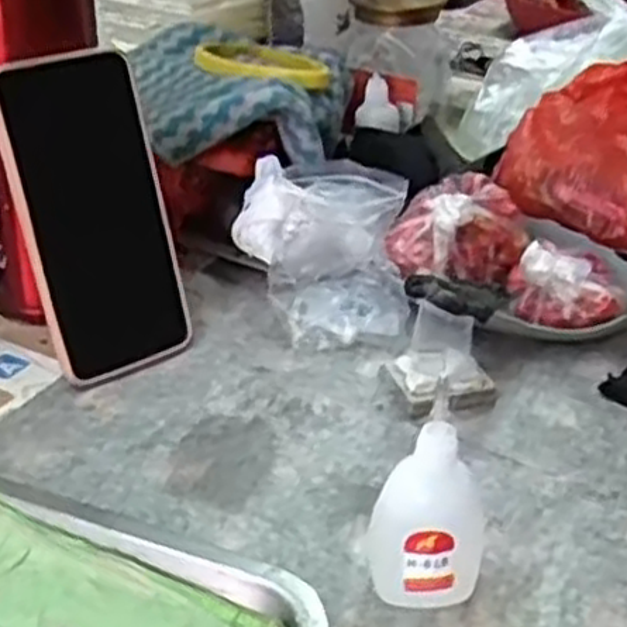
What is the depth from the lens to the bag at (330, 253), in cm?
57.6
